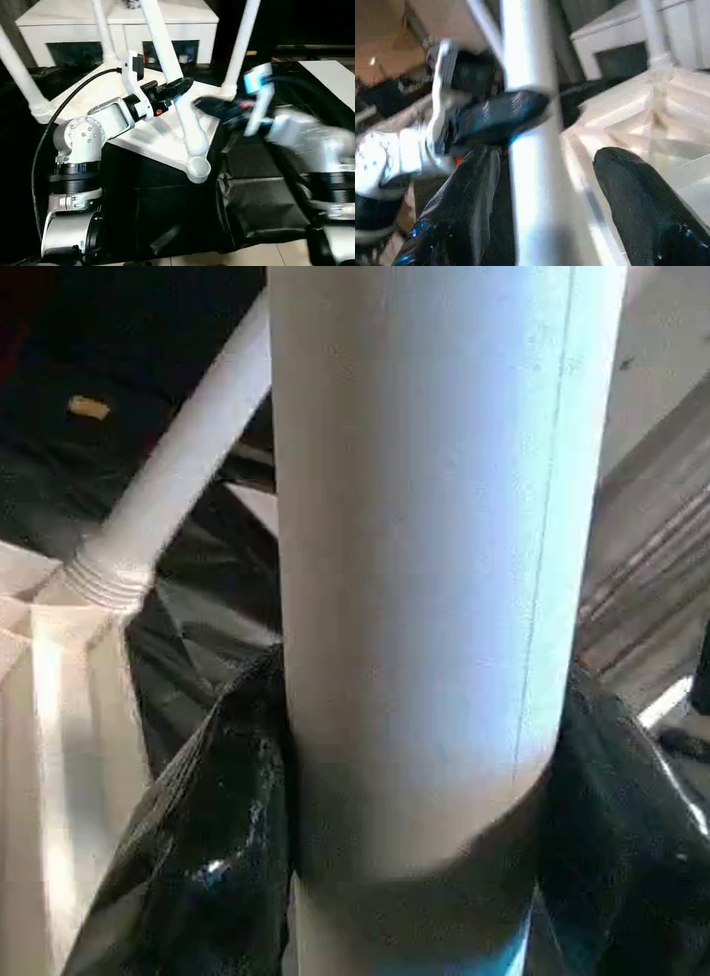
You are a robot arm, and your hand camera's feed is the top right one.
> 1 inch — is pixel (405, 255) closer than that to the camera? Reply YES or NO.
NO
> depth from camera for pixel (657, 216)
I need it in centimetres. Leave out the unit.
6.7
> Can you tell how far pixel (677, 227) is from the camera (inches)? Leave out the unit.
2.4
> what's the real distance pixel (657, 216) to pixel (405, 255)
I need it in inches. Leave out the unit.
2.8
